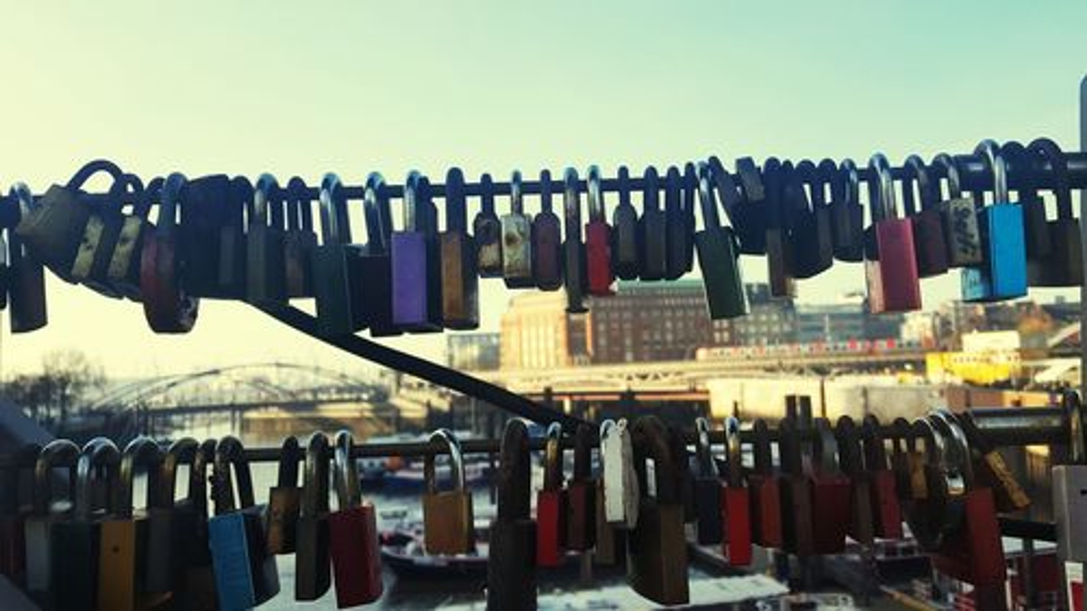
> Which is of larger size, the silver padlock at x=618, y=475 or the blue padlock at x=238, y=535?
the blue padlock
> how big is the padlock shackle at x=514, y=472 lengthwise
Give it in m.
around 0.044 meters
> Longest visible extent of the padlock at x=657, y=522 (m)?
around 0.080 meters
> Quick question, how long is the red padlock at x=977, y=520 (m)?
around 0.077 meters
